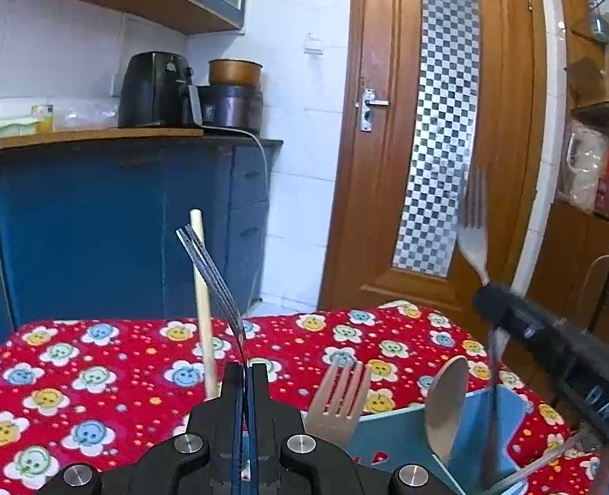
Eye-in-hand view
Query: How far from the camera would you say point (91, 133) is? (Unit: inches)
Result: 21.9 in
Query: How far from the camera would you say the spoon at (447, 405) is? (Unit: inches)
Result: 5.9 in
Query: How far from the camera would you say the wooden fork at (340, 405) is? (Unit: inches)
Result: 5.2 in
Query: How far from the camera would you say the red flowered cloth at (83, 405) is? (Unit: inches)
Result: 9.1 in
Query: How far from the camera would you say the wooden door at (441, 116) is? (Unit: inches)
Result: 51.8 in
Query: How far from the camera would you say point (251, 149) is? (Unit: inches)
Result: 52.0 in
